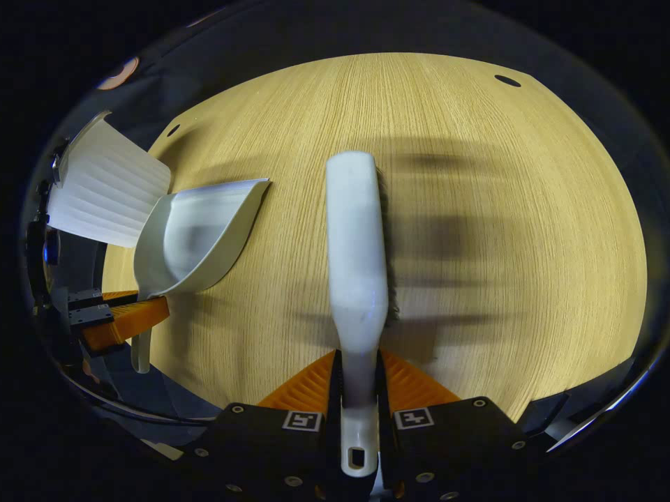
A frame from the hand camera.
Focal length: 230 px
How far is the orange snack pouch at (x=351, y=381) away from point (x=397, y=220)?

I don't see the orange snack pouch anywhere in the frame.

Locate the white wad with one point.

There isn't a white wad in this view.

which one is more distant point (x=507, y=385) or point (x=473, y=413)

point (x=507, y=385)

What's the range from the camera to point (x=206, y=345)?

195 millimetres

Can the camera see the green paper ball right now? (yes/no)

no

